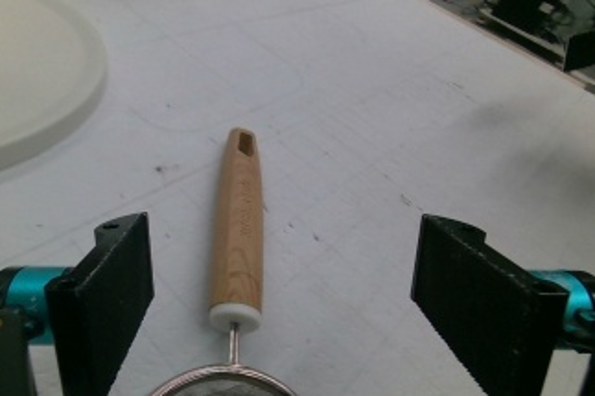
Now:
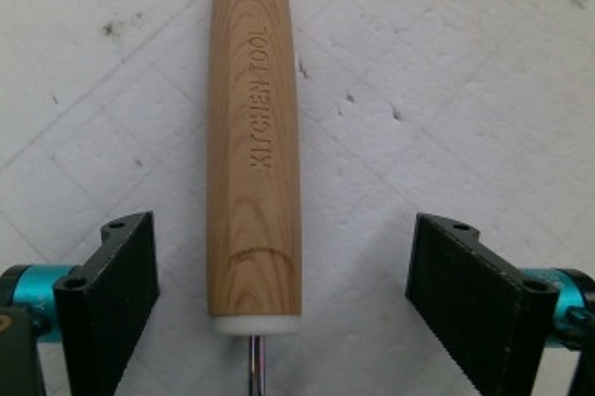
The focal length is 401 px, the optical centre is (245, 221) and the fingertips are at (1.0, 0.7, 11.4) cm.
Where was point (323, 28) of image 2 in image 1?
[277, 190]
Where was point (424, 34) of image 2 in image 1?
[330, 202]
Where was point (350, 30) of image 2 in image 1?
[292, 194]
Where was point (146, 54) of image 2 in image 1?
[179, 184]
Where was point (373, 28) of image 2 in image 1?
[304, 195]
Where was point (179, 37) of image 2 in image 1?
[199, 180]
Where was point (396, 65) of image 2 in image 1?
[316, 214]
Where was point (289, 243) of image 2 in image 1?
[258, 274]
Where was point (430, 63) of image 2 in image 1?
[333, 216]
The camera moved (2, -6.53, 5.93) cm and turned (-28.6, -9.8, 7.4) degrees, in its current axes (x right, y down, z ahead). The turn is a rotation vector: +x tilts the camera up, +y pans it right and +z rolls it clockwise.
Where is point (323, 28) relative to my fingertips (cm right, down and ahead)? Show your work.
Same point in image 1: (277, 190)
Lens distortion: small
With the camera's turn undone = (277, 190) rotated by (28.6, 9.8, -7.4) degrees = (342, -55)
Disparity in y = -55 - 28 = -83 px
Pixels from centre = -55 - 221 = -276 px
Depth = (focal length × move down - pixels from centre × move ahead) / disparity = (401 × (-6.53) - (-276) × 5.93) / (-83) = (-2618.53 - (-1636.68)) / (-83) = -981.85 / (-83) = 11.8 cm
Right of the camera = (x - centre x) × depth / focal length = (323 - 245) × 11.8 / 401 = 2.3 cm
Down from the camera = (y - centre y) × depth / focal length = (28 - 221) × 11.8 / 401 = -5.7 cm
Offset = (right, down, depth) - fingertips = (2.3, -5.7, 11.8) - (1.0, 0.7, 11.4) = (1.3, -6.4, 0.4) cm
Between the fingers? no
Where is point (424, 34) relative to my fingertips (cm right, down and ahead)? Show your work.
Same point in image 1: (330, 202)
Lens distortion: small
With the camera's turn undone = (330, 202) rotated by (28.6, 9.8, -7.4) degrees = (411, -51)
Disparity in y = -51 - 34 = -85 px
Pixels from centre = -51 - 221 = -272 px
Depth = (focal length × move down - pixels from centre × move ahead) / disparity = (401 × (-6.53) - (-272) × 5.93) / (-85) = (-2618.53 - (-1612.96)) / (-85) = -1005.57 / (-85) = 11.8 cm
Right of the camera = (x - centre x) × depth / focal length = (424 - 245) × 11.8 / 401 = 5.3 cm
Down from the camera = (y - centre y) × depth / focal length = (34 - 221) × 11.8 / 401 = -5.5 cm
Offset = (right, down, depth) - fingertips = (5.3, -5.5, 11.8) - (1.0, 0.7, 11.4) = (4.3, -6.2, 0.4) cm
Between the fingers? no
